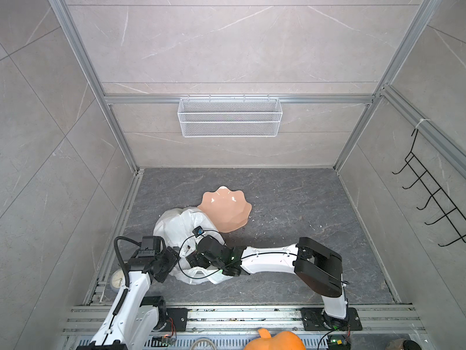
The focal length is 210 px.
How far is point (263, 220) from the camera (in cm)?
101.2
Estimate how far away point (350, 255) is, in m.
0.907
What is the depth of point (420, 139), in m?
0.755
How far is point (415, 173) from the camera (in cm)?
76.7
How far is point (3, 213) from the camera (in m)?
0.536
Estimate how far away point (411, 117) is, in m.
0.748
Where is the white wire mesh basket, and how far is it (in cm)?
(257, 119), 89.7 cm
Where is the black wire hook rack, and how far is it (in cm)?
(452, 216), 64.4 cm
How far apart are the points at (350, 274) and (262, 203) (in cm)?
47.1
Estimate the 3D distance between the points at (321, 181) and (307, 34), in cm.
70.2
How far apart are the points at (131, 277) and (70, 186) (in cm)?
43.6
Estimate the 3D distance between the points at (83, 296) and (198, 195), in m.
0.628
